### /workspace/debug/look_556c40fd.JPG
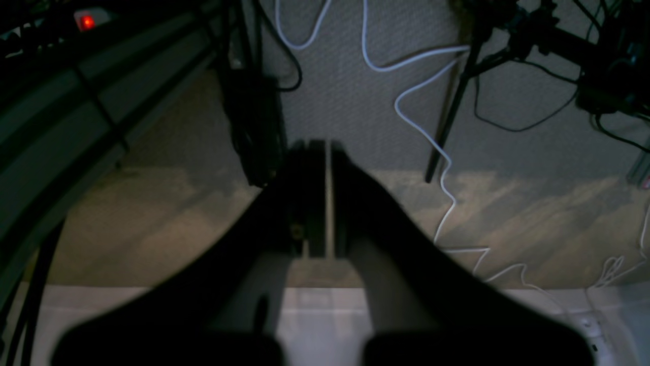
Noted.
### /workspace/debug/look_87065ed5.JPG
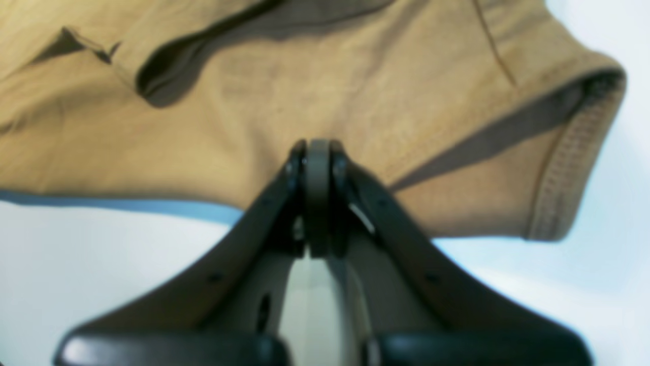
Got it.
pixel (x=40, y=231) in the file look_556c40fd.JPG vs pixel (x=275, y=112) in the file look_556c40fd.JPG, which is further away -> pixel (x=275, y=112) in the file look_556c40fd.JPG
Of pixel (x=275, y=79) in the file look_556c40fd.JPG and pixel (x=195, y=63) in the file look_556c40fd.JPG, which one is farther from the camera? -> pixel (x=275, y=79) in the file look_556c40fd.JPG
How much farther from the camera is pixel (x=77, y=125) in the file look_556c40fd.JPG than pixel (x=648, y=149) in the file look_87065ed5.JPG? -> 6.9 cm
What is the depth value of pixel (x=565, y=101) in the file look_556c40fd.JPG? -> about 69.3 cm
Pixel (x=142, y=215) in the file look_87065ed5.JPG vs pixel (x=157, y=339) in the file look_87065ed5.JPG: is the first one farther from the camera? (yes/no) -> yes
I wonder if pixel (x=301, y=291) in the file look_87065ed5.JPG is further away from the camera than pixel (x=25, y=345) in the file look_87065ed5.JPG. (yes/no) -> no
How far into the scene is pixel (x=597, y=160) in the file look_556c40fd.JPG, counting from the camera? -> about 81.9 cm
